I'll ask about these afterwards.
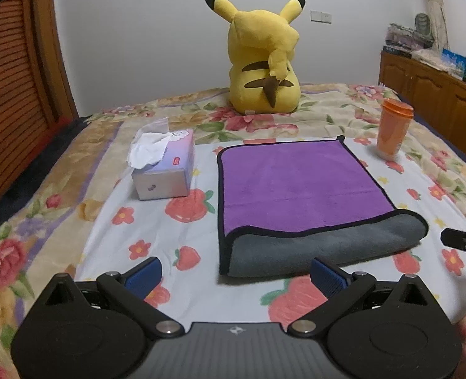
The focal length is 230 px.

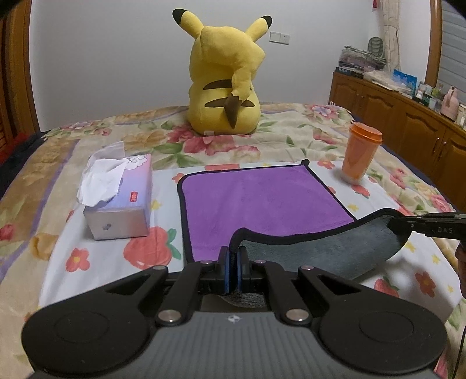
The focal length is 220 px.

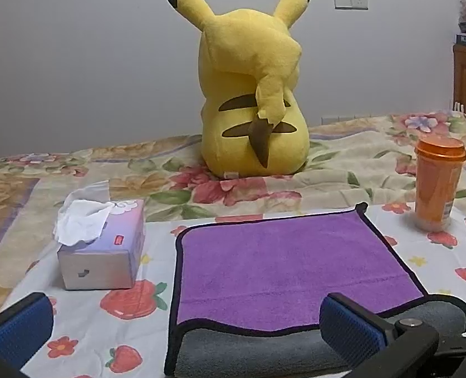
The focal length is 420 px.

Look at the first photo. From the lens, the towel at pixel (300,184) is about 38.3 cm away.
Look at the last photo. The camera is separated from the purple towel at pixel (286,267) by 51.6 cm.
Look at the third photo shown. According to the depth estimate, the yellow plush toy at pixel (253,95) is 84.0 cm from the camera.
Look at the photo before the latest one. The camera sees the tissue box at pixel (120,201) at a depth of 26.0 cm.
